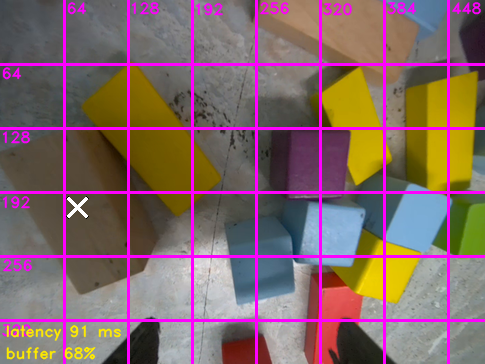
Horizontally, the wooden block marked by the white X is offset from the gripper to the left.
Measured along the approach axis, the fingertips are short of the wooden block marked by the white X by 0.015 metres.
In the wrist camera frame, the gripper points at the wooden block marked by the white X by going up.
